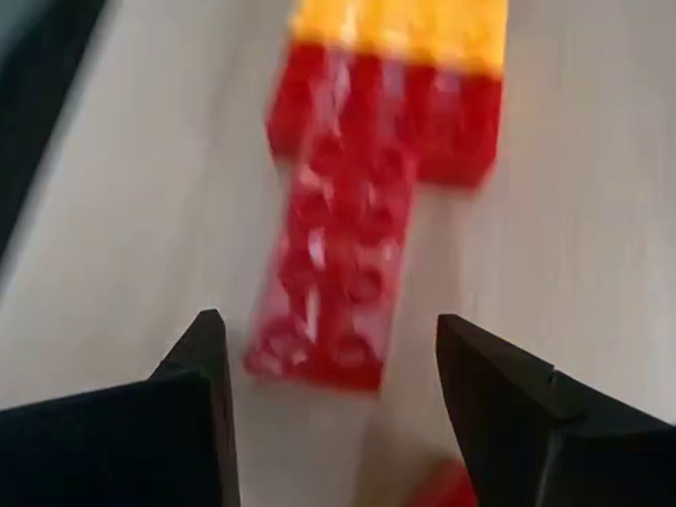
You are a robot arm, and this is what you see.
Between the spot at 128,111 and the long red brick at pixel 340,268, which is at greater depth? The spot at 128,111 is further away.
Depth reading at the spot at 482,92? About 12.9 cm.
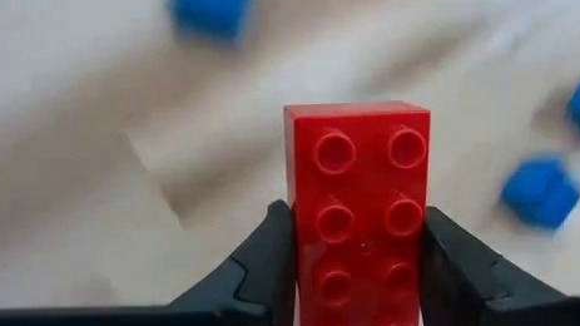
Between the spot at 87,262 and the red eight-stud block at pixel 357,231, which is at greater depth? The spot at 87,262 is further away.
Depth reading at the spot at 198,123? About 20.0 cm.
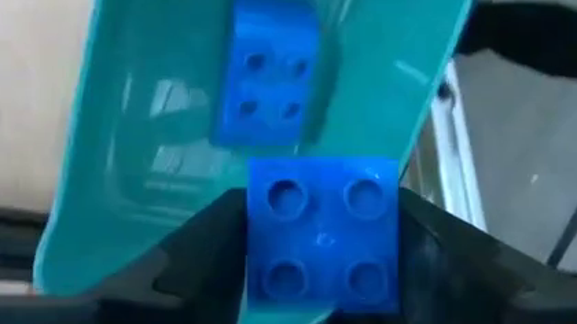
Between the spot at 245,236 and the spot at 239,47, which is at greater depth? The spot at 239,47 is further away.
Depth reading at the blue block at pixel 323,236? About 9.1 cm.
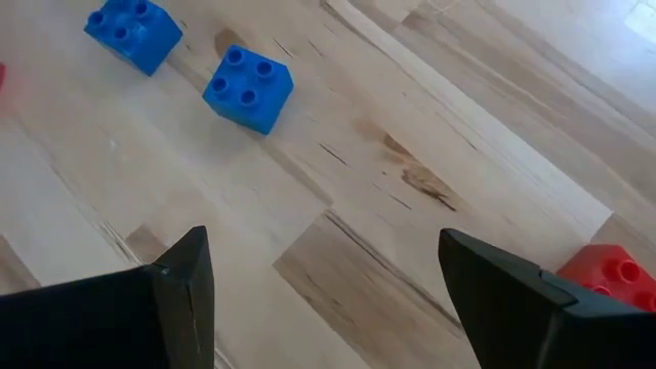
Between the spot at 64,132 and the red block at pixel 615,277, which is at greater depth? The spot at 64,132 is further away.
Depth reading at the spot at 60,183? About 17.7 cm.
